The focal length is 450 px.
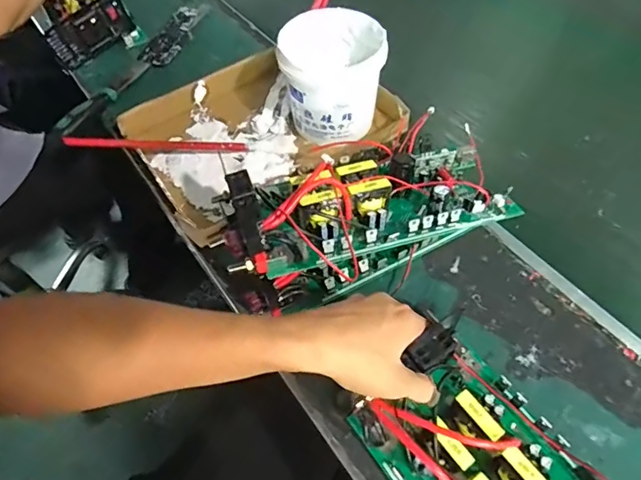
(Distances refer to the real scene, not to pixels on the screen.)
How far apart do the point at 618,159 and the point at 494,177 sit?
0.652 ft

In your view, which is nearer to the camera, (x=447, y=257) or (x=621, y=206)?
(x=447, y=257)

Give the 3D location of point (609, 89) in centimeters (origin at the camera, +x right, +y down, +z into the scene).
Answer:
(47.6, -24.7, 74.7)

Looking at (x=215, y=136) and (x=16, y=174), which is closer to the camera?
(x=215, y=136)

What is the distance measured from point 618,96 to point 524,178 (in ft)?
0.624

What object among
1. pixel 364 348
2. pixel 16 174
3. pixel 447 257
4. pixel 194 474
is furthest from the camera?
pixel 16 174

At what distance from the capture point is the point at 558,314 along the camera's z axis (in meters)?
0.443

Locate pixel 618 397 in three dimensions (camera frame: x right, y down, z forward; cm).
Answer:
(26.2, 13.9, 39.9)

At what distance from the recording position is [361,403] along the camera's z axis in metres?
0.361

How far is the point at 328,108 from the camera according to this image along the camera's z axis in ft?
1.731

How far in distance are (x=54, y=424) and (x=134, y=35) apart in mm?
859

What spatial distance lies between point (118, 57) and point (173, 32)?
0.097 metres

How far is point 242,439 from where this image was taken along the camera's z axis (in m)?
0.572

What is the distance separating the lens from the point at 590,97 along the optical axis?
30.12 inches

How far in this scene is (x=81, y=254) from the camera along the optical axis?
1.280 metres

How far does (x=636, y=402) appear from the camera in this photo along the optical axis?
15.57 inches

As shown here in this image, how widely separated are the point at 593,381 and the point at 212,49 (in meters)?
0.701

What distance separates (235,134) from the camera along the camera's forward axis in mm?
609

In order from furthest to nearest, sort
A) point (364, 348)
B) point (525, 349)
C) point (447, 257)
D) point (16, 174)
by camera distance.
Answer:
point (16, 174)
point (447, 257)
point (525, 349)
point (364, 348)

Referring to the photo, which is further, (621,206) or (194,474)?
(621,206)

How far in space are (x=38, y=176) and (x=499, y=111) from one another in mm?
843

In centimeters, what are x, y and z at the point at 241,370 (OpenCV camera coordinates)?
(-5.7, 9.3, 32.6)

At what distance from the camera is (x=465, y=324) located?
1.441ft
